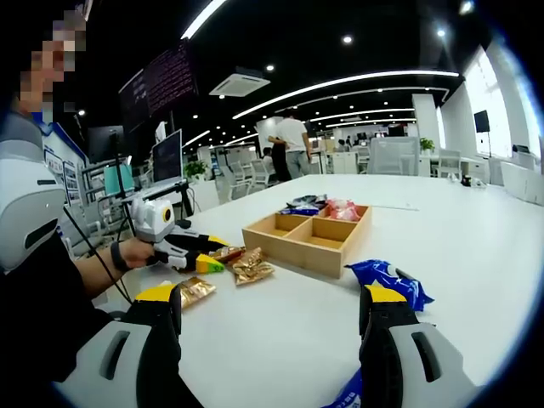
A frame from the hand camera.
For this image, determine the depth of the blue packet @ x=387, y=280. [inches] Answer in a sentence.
The distance between the lens and the blue packet @ x=387, y=280 is 6.3in.
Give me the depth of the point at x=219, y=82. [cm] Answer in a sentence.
From where the picture was taken, the point at x=219, y=82 is about 263.6cm away.
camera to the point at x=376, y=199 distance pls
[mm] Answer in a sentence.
Seen from the camera, the point at x=376, y=199 lies at a depth of 526mm.
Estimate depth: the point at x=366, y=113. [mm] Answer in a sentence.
In this image, the depth of the point at x=366, y=113 is roughly 4970mm.
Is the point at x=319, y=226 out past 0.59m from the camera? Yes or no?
no
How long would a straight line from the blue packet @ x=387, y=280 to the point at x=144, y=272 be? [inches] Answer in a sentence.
As the crow flies, the blue packet @ x=387, y=280 to the point at x=144, y=272 is 17.2in.
